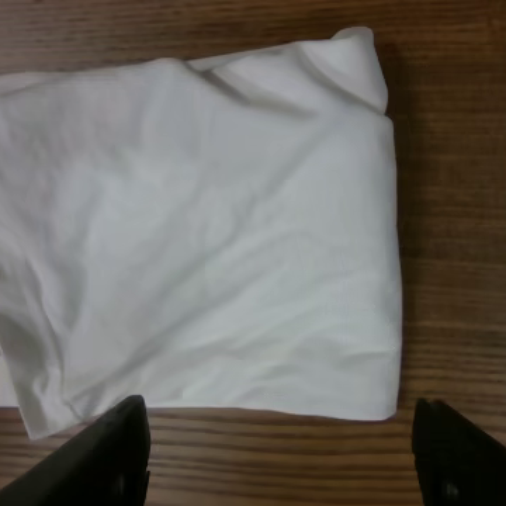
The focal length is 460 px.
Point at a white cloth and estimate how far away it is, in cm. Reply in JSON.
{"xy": [162, 190], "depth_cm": 21.1}
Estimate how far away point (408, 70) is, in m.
0.195
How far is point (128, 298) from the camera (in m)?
0.230
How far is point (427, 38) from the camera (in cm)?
19.2
